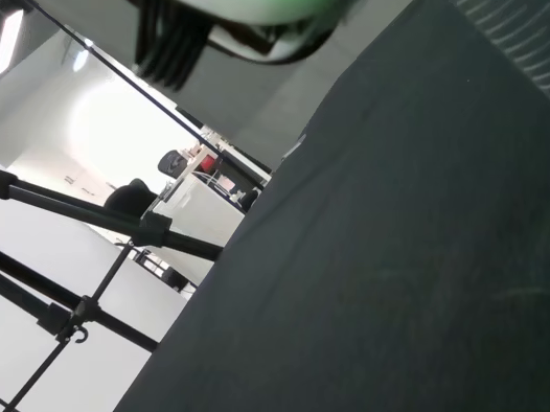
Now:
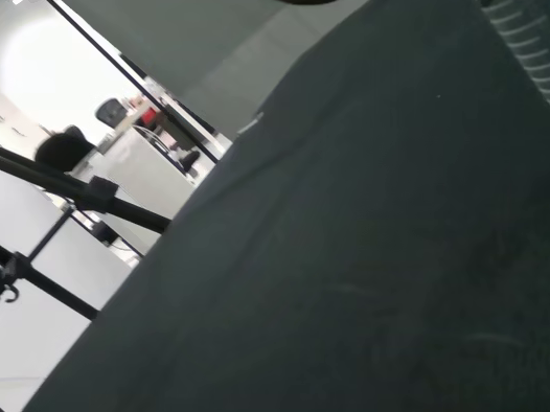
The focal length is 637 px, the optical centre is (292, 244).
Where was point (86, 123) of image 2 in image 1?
[149, 177]
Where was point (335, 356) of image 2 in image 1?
[372, 338]
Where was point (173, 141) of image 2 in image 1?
[232, 185]
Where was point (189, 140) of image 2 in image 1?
[248, 182]
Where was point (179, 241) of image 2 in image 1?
[232, 262]
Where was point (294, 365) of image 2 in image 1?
[334, 354]
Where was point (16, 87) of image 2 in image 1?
[82, 149]
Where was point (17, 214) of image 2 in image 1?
[89, 267]
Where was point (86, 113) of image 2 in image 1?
[149, 167]
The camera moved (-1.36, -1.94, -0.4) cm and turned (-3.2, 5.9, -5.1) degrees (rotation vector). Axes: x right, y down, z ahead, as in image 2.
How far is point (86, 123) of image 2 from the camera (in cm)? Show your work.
Same point in image 1: (149, 177)
Lens distortion: small
With the camera's turn undone = (149, 177) rotated by (3.2, -5.9, 5.1) degrees = (85, 122)
Disparity in x = 85 − 86 = -1 px, too small to triangulate
Estimated depth ≈ 556.2 cm
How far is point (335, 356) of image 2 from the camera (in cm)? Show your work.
Same point in image 1: (372, 338)
Lens distortion: small
With the camera's turn undone = (372, 338) rotated by (3.2, -5.9, 5.1) degrees = (299, 305)
Disparity in y = 305 − 356 = -51 px
Pixels from centre = 305 − 244 = 61 px
Depth = (focal length × move down − pixels from centre × move ahead) ÷ disparity = (637 × (-1.94) − 61 × (-0.4)) ÷ (-51) = (-1235.78 − (-24.4)) ÷ (-51) = -1211.38 ÷ (-51) = 23.8 cm
